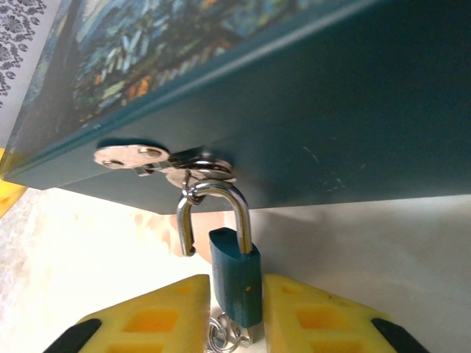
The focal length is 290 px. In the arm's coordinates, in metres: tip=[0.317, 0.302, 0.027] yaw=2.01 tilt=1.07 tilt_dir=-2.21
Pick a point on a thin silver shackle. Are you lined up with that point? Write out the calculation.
Thin silver shackle: at (216, 187)
Spot straight below the gripper: (237, 288)
Error right in the picture ≈ 0.014 m, ignoring height (the point only appears left of the landing spot because of the viewpoint)
Error up in the picture ≈ 0.023 m
Picture right, in the arm's axes = (cos(yaw), sin(yaw)) = (cos(2.01), sin(2.01)) = (-0.425, 0.905)
Picture up, in the arm's axes = (-sin(yaw), cos(yaw)) = (-0.905, -0.425)
Move = error right * picture right + error up * picture up = 0.014 * (-0.425, 0.905) + 0.023 * (-0.905, -0.425) = (-0.027, 0.003) m
New position = tip + move = (0.317, 0.302) + (-0.027, 0.003) = (0.290, 0.305) m
Distance to move = sqrt((-0.027)^2 + 0.003^2) = 0.027 m
Lined up (within 0.02 m)? 0.027 >= 0.02, so no
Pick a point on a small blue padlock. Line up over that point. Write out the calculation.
Small blue padlock: at (236, 257)
Spot straight below the gripper: (237, 288)
Error right in the picture ≈ 0.007 m
Error up in the picture ≈ 0.009 m
Picture right, in the arm's axes = (cos(yaw), sin(yaw)) = (cos(2.01), sin(2.01)) = (-0.425, 0.905)
Picture up, in the arm's axes = (-sin(yaw), cos(yaw)) = (-0.905, -0.425)
Move = error right * picture right + error up * picture up = 0.007 * (-0.425, 0.905) + 0.009 * (-0.905, -0.425) = (-0.011, 0.003) m
New position = tip + move = (0.317, 0.302) + (-0.011, 0.003) = (0.306, 0.305) m
Distance to move = sqrt((-0.011)^2 + 0.003^2) = 0.011 m
Lined up already (within 0.02 m)? 0.011 < 0.02, so yes
